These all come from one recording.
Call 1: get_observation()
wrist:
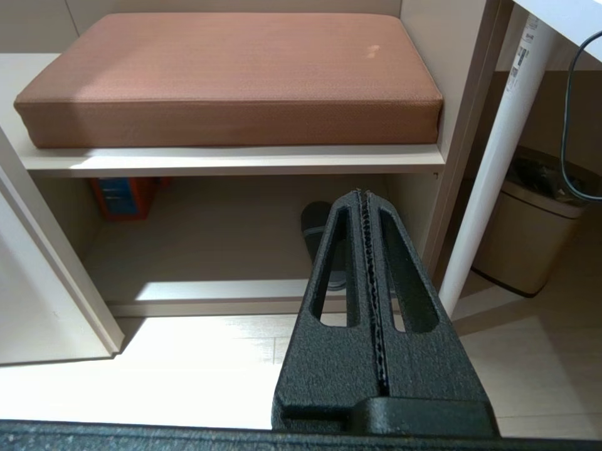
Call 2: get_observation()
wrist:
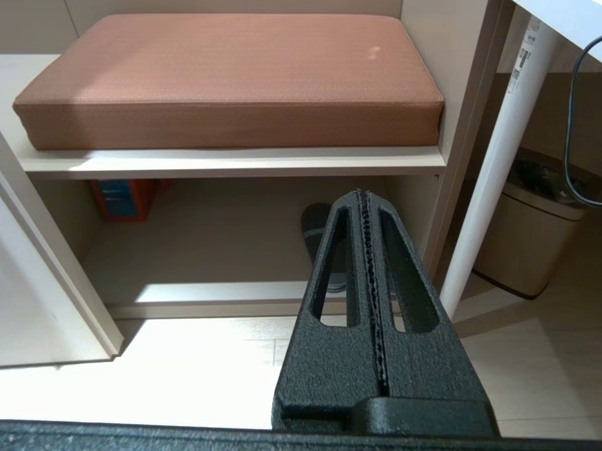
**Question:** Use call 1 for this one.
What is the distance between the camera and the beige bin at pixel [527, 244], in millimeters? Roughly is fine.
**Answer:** around 874 mm

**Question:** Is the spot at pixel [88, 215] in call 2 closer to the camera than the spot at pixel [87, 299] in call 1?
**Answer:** nope

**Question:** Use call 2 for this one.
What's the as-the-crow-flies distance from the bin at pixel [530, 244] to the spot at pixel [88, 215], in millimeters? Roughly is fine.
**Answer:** around 1048 mm

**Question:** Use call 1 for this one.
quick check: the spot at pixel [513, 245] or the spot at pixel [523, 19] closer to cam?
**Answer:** the spot at pixel [523, 19]

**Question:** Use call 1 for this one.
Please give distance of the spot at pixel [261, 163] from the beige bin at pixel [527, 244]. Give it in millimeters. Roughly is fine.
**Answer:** around 622 mm

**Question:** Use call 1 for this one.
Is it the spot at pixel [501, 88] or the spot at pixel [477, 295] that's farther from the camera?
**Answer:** the spot at pixel [477, 295]

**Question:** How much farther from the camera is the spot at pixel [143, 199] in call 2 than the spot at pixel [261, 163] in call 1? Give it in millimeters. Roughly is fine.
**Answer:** 407 mm

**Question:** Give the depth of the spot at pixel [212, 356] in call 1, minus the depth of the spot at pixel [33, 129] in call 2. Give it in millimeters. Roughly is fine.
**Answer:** 202 mm

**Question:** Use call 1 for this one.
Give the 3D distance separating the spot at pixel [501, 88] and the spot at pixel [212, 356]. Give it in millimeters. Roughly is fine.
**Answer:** around 752 mm

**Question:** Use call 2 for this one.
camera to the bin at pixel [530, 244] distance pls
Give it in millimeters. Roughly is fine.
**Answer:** around 864 mm

